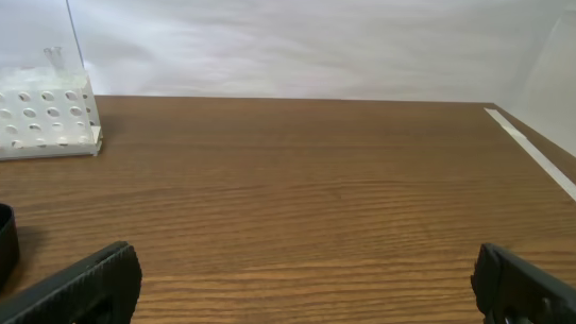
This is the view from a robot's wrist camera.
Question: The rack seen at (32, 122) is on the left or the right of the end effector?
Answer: Left

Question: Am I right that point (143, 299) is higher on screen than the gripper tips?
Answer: No

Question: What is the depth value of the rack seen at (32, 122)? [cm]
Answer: 39.3 cm

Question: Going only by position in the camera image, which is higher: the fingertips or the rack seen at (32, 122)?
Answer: The rack seen at (32, 122)

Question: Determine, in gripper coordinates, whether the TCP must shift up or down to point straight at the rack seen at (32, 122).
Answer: Down

